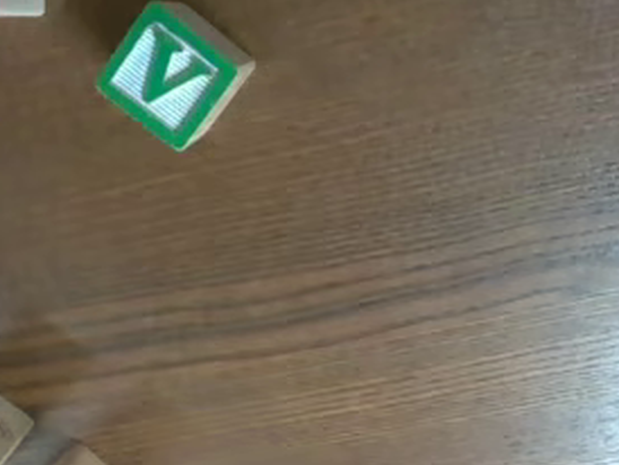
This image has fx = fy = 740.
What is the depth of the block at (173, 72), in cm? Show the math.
Real size ≈ 3.2 cm
Edge pixels: (126, 37), (222, 109)
Size in pixels = √((222 - 126)² + (109 - 37)²) = 120 px
Distance = focal length · real size / size in pixels = 740 · 3.2 / 120 = 19.7 cm
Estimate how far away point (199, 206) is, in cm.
24.5
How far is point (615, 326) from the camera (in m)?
0.25
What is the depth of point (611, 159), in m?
0.24
